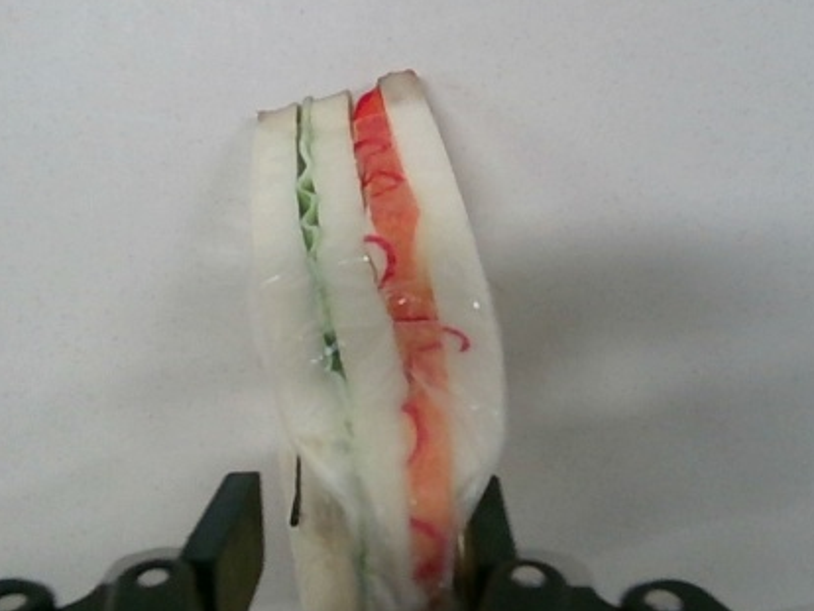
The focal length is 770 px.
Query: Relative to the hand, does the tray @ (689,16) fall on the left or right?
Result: right
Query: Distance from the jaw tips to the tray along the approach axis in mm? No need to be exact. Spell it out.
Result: seventy-one millimetres
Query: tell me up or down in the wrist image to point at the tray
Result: up
